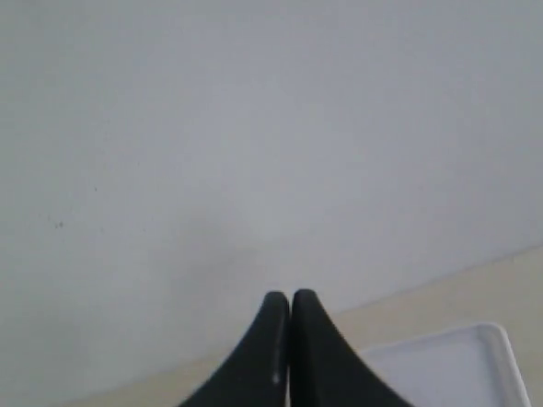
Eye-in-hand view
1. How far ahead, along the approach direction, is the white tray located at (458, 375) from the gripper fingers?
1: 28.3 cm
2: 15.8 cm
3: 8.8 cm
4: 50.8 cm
1
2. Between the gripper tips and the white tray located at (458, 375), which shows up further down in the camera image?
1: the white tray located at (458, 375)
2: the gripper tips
1
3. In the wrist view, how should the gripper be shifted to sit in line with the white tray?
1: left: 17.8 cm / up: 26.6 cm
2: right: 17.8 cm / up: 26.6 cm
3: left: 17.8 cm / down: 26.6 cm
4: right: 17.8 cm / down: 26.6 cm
4
